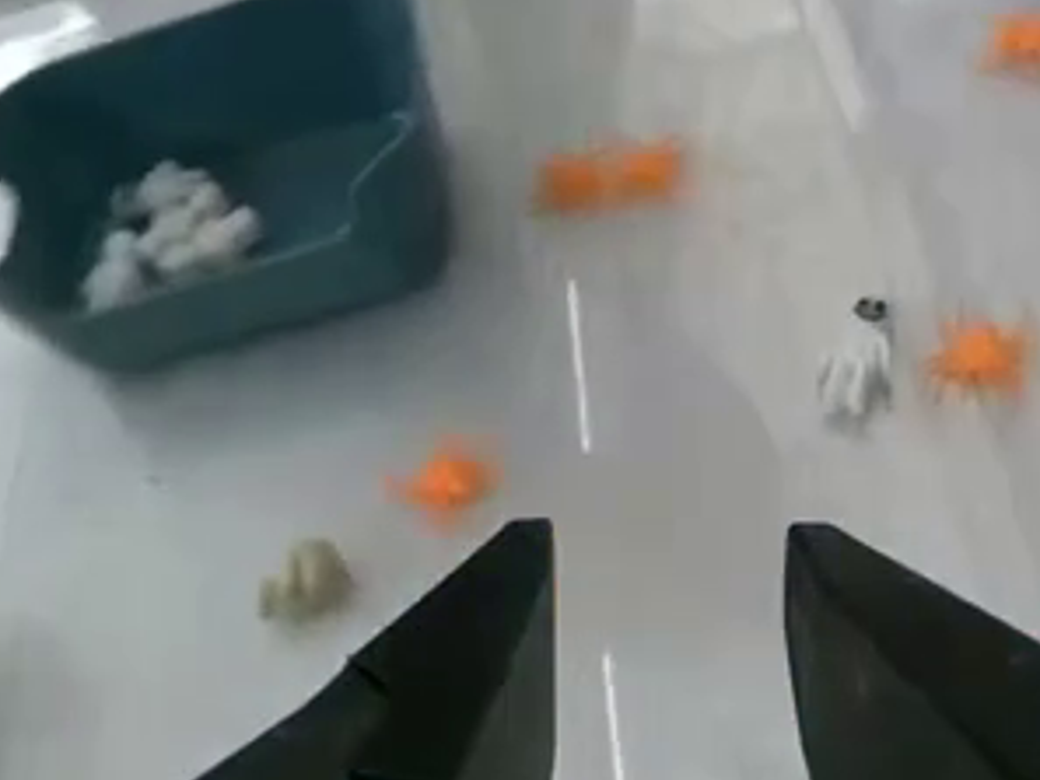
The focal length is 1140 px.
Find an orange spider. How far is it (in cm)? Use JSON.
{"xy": [985, 351], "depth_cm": 29.5}
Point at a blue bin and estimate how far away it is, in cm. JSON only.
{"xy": [267, 89], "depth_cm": 39.4}
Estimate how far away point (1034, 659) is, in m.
0.076
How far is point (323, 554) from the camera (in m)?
0.301
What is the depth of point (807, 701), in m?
0.096
